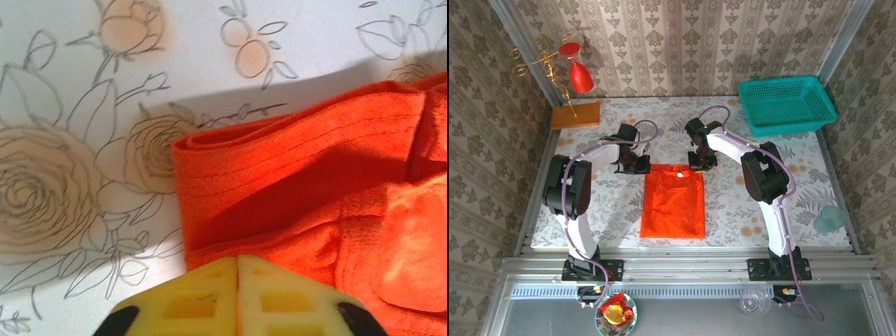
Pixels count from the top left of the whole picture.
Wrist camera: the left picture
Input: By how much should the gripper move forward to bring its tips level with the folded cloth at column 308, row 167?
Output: 2.6 cm.
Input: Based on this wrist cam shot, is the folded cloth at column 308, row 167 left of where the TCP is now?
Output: No.
